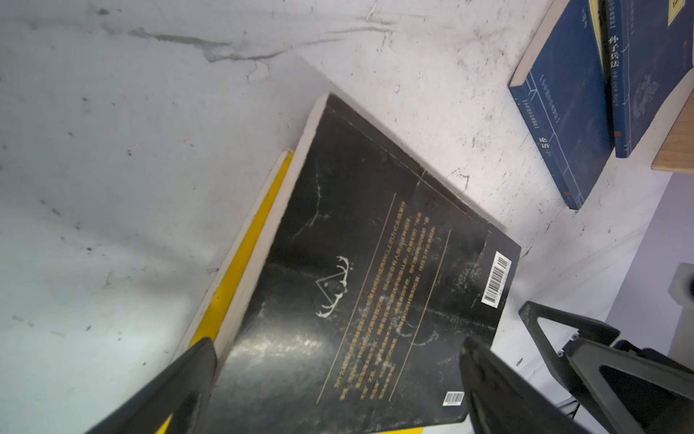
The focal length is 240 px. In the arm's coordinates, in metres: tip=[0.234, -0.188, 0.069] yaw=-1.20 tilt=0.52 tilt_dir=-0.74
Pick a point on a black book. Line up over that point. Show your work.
Black book: at (381, 268)
Going straight down, the gripper lands at: (317, 323)
Gap right in the image ≈ 0.038 m
Gap up in the image ≈ 0.015 m
Image right, in the arm's axes = (cos(yaw), sin(yaw)) = (cos(-1.20), sin(-1.20)) = (0.362, -0.932)
Image up, in the arm's axes = (-sin(yaw), cos(yaw)) = (0.932, 0.362)
Move = gap right · image right + gap up · image up = 0.038 · (0.362, -0.932) + 0.015 · (0.932, 0.362) = (0.028, -0.030) m
Target = tip + move = (0.234, -0.188) + (0.028, -0.030) = (0.262, -0.218) m
Length of the move = √(0.028² + (-0.030)²) = 0.041 m
Already lined up (within 0.02 m)? 0.041 ≥ 0.02, so no
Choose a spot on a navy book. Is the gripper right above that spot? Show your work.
Navy book: at (560, 88)
Going straight down, the gripper lands at: (317, 323)
Gap right in the image ≈ 0.219 m
Gap up in the image ≈ 0.117 m
Image right, in the arm's axes = (cos(yaw), sin(yaw)) = (cos(-1.20), sin(-1.20)) = (0.362, -0.932)
Image up, in the arm's axes = (-sin(yaw), cos(yaw)) = (0.932, 0.362)
Move = gap right · image right + gap up · image up = 0.219 · (0.362, -0.932) + 0.117 · (0.932, 0.362) = (0.188, -0.162) m
Target = tip + move = (0.234, -0.188) + (0.188, -0.162) = (0.422, -0.350) m
Length of the move = √(0.188² + (-0.162)²) = 0.248 m
Lined up (within 0.02 m)? 0.248 ≥ 0.02, so no
